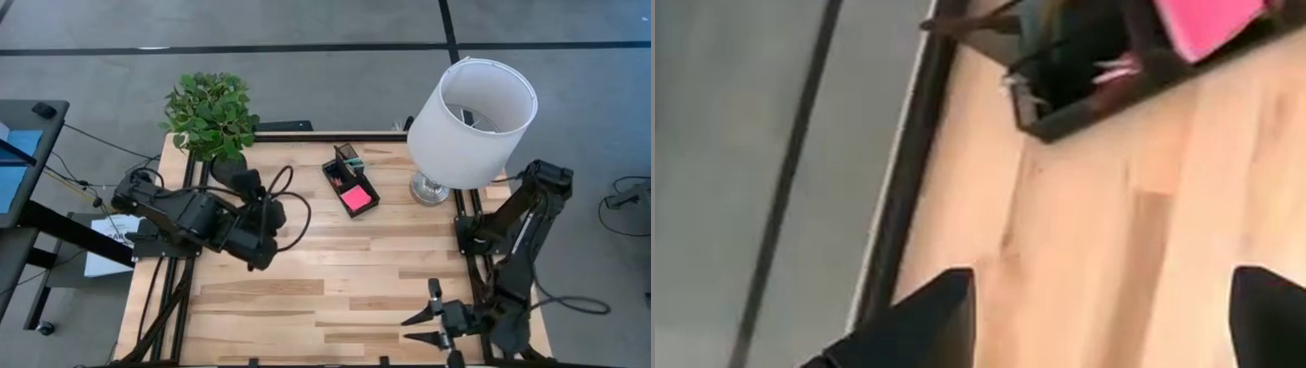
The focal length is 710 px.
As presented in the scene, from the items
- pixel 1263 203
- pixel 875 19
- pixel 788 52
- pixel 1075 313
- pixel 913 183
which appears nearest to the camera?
pixel 1263 203

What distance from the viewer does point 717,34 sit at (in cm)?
252.2

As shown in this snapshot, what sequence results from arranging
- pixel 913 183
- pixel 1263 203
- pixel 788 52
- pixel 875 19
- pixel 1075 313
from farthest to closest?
pixel 788 52 → pixel 875 19 → pixel 913 183 → pixel 1075 313 → pixel 1263 203

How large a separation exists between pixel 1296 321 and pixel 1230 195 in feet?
1.205

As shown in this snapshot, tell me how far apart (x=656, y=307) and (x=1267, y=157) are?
2357mm

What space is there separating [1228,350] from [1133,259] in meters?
0.085

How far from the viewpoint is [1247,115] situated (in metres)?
0.433

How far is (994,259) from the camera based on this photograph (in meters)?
0.533

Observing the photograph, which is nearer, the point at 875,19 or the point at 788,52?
the point at 875,19

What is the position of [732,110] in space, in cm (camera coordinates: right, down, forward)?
(-78.7, -23.4, 235.6)

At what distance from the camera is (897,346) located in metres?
0.079

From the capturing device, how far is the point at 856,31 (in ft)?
6.697

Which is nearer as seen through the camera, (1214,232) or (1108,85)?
(1214,232)

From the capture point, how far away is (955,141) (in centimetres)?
58.5

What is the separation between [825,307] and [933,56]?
1.382m

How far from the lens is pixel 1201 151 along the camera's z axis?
0.448 m

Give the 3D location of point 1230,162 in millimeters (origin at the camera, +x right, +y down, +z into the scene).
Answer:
(157, -14, 434)

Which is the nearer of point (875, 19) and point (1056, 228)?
point (1056, 228)

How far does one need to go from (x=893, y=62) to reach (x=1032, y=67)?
1.456 meters

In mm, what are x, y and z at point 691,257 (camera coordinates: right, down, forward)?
(-903, 227, 2321)

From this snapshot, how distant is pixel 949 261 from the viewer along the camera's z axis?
56.1cm

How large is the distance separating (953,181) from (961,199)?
0.018 m

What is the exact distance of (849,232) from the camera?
1879mm
